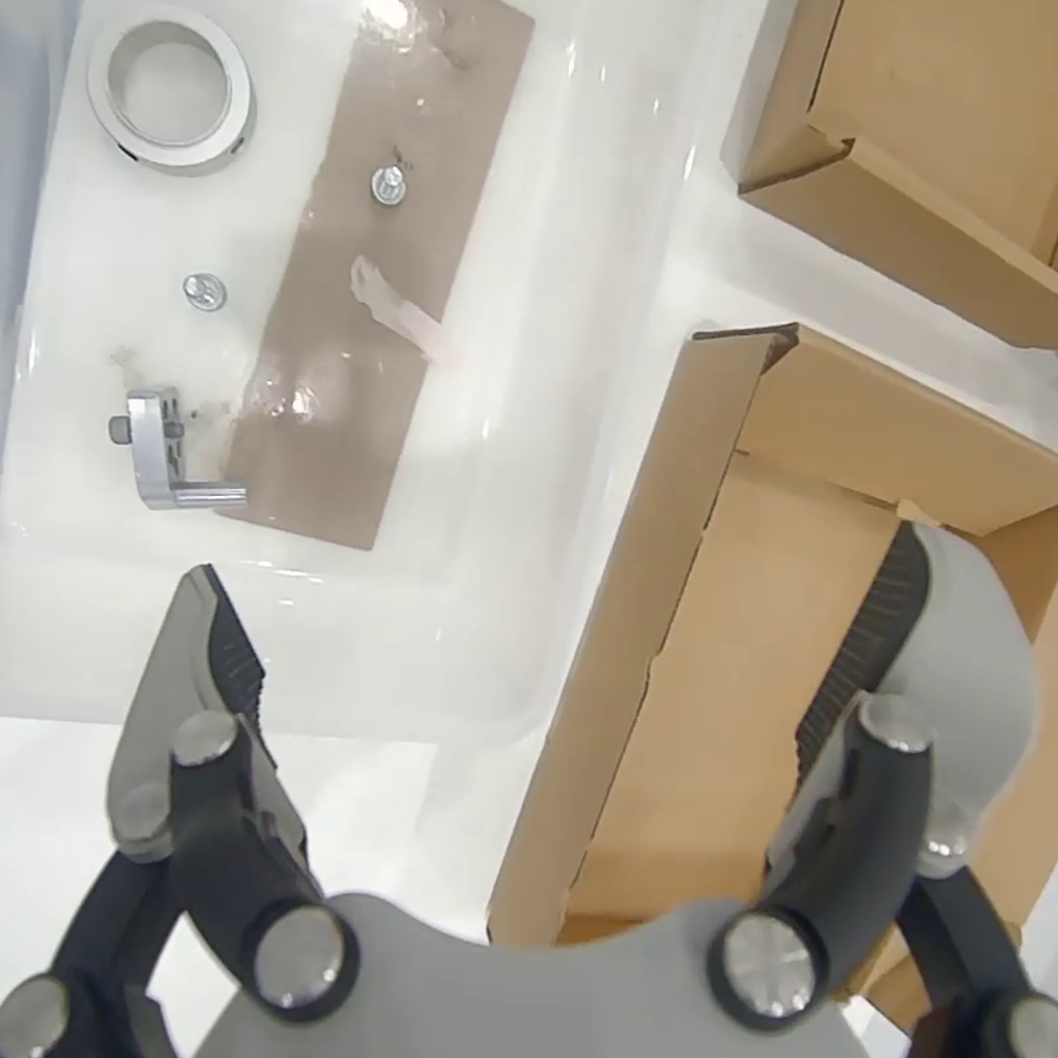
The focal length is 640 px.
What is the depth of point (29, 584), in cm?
22.8
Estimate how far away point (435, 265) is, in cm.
24.5
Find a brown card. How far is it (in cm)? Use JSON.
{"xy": [438, 73], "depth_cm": 22.7}
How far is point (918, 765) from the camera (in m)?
0.07
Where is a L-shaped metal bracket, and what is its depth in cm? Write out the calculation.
Pixel: (165, 472)
Endpoints: (126, 399), (203, 508)
Size in the image = √((203 − 126)² + (508 − 399)²) = 133 px
Physical size ≈ 4.4 cm
Distance = focal length × physical size ÷ size in the image = 640 × 4.4 ÷ 133 = 21.2 cm
